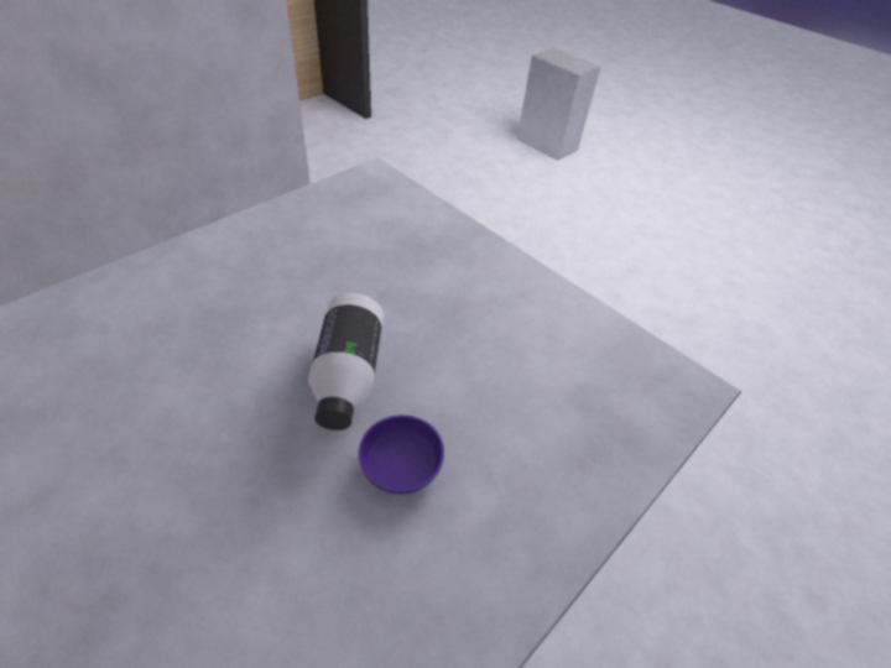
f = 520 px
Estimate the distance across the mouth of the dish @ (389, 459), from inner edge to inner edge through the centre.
0.06 m
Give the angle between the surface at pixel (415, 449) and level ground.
0 deg
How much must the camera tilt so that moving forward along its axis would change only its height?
43 deg
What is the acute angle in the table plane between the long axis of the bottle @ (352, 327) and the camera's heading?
3 deg
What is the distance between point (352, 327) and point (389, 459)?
0.12 m
